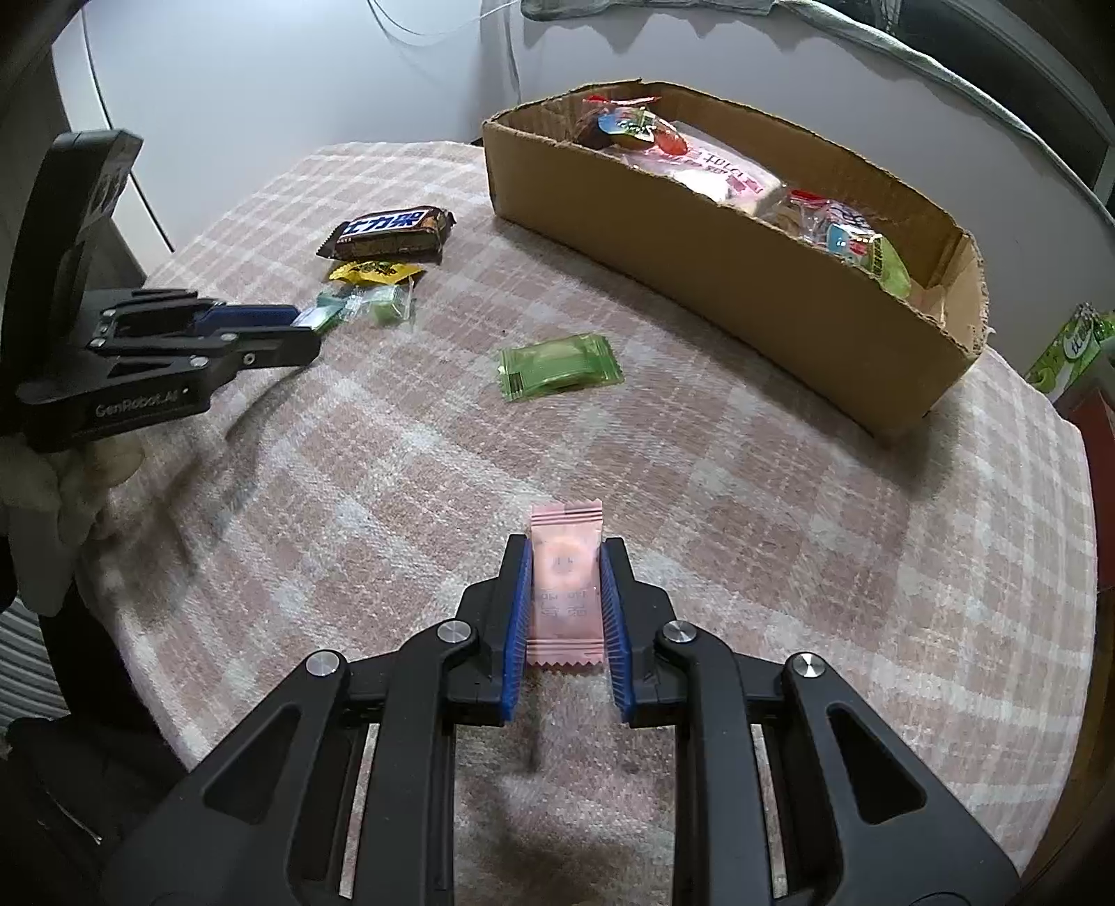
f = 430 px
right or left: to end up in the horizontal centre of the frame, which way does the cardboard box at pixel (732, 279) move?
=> Left.
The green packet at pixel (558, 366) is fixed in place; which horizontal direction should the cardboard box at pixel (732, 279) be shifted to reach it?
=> Left.
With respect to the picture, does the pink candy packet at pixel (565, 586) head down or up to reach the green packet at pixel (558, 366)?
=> Up.
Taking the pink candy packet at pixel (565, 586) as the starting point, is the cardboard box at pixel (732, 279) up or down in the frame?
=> Up.
